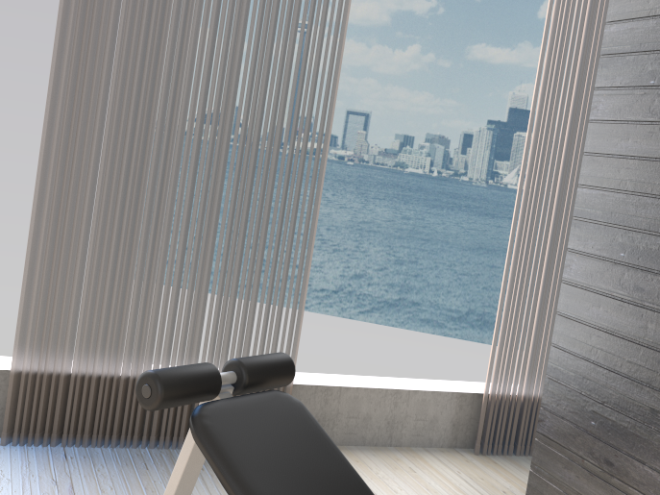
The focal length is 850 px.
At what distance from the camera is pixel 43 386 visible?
3159mm

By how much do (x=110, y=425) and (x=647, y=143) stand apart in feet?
7.32

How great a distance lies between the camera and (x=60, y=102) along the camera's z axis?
301 centimetres

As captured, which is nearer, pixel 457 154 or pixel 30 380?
pixel 30 380

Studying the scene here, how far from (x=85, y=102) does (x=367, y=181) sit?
2978 cm

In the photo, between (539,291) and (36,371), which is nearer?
(36,371)

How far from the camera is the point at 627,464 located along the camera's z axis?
298cm

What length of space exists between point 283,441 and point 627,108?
1.99 metres

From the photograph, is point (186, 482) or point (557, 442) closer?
point (186, 482)

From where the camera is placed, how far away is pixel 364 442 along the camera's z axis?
3.79 metres

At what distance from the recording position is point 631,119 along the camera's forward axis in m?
3.10

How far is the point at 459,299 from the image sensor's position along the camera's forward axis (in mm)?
32578

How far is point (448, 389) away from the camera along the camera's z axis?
12.9 ft

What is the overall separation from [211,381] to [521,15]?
31.7 m

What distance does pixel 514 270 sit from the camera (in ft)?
12.6

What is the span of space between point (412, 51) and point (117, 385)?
30.1 meters

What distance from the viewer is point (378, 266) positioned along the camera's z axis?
1296 inches

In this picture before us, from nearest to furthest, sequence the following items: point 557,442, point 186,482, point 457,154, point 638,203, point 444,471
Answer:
point 186,482 < point 638,203 < point 557,442 < point 444,471 < point 457,154

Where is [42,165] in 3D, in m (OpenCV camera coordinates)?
(-1.04, -0.29, 3.03)

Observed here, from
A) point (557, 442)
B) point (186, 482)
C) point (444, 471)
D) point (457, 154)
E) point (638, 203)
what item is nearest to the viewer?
point (186, 482)

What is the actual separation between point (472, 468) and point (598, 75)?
1.72 m

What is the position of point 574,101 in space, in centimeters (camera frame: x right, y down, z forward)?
(110, -66, 385)

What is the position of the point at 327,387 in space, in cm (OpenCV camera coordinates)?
(-1, 60, 368)
